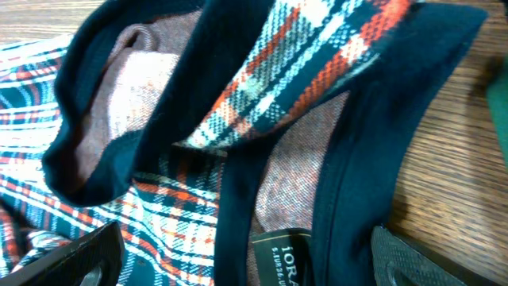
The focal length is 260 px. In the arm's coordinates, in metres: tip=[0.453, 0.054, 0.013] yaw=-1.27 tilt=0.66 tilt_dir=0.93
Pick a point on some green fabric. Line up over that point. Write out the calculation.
Green fabric: at (498, 88)
Where the gripper would land: (269, 226)
Gap right in the image: about 0.080 m
Gap up in the image: about 0.052 m
Image right, in the arm's axes = (cos(yaw), sin(yaw)) = (cos(-1.27), sin(-1.27)) = (0.296, -0.955)
Image up, in the arm's axes = (-sin(yaw), cos(yaw)) = (0.955, 0.296)
Move = gap right * image right + gap up * image up = 0.080 * (0.296, -0.955) + 0.052 * (0.955, 0.296) = (0.073, -0.061) m
New position = tip + move = (0.453, 0.054) + (0.073, -0.061) = (0.526, -0.007) m
Length of the move = sqrt(0.073^2 + (-0.061)^2) = 0.095 m
Lined up before the move (within 0.02 m)? 0.095 >= 0.02, so no
